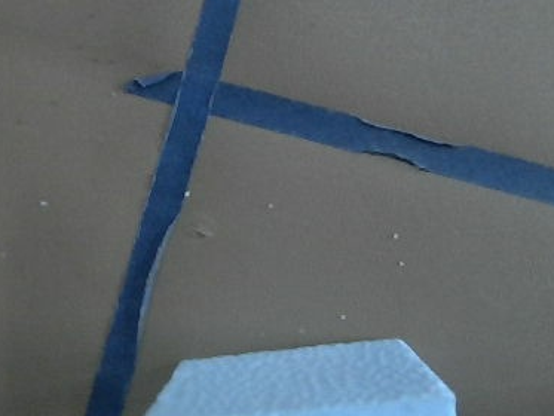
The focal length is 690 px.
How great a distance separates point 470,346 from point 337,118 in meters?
0.071

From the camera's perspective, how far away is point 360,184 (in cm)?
18.7

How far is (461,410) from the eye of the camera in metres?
0.186

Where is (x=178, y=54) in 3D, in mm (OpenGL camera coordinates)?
(-27, 43, -189)

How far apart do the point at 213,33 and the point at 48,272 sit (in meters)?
0.080

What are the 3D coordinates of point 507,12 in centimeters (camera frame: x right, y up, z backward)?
(6.4, 5.4, -18.9)

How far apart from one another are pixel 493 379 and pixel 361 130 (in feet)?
0.250

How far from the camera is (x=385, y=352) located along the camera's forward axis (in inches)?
6.69

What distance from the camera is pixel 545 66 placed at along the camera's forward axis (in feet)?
0.617

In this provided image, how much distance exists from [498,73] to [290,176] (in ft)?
0.210

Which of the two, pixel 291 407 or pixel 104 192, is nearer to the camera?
pixel 291 407

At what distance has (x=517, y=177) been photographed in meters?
0.187

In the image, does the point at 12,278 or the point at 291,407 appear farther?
the point at 12,278

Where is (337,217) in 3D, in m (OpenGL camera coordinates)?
(0.017, -0.003, -0.187)

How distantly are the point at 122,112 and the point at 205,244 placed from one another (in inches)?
1.70

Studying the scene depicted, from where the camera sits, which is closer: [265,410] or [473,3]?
[265,410]

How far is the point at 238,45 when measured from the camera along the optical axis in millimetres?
189

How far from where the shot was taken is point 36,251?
7.39 inches

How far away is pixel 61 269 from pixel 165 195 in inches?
1.36

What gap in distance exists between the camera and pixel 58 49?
0.189m

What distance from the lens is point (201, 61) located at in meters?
0.189
